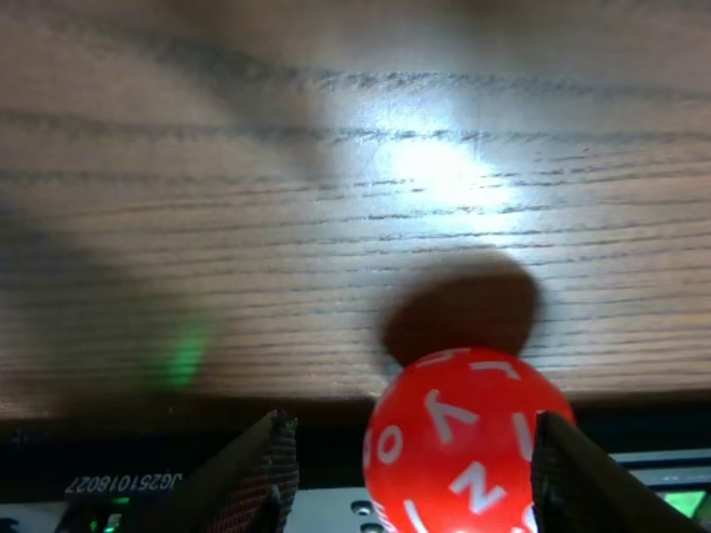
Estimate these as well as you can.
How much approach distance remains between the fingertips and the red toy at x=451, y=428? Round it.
2 cm
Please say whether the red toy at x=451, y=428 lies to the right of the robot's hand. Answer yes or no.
yes
